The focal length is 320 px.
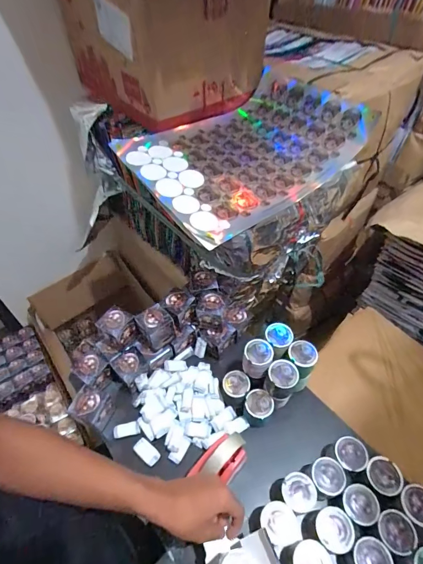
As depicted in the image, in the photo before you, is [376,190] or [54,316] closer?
[376,190]

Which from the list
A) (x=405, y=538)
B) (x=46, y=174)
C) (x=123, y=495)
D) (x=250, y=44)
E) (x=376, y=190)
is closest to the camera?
(x=123, y=495)

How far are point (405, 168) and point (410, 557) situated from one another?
1.049m

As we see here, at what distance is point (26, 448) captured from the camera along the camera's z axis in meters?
0.378

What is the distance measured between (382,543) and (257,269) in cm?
52.2

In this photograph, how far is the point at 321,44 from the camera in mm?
976

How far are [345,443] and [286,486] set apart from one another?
134mm

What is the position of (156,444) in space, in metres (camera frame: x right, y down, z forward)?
(-0.108, 0.320, 0.631)

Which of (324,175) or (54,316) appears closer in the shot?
(324,175)

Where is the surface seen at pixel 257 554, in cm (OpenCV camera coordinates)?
(6.7, 39.6, 46.4)

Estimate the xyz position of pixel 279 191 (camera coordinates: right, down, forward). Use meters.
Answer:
(0.135, -0.180, 0.636)

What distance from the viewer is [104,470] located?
404 millimetres

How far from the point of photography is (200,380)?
70.5cm

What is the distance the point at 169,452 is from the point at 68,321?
3.403 feet

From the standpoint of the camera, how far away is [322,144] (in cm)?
69.4

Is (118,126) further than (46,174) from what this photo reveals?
No

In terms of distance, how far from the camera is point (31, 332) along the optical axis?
129.8 cm

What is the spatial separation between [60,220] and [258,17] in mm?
830

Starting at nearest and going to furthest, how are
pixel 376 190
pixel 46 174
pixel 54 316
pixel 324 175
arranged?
pixel 324 175 → pixel 46 174 → pixel 376 190 → pixel 54 316

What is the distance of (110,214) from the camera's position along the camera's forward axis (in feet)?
3.430

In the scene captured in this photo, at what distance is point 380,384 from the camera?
0.821 meters

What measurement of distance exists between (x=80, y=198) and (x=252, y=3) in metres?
0.742

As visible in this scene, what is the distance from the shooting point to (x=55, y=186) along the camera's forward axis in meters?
1.049
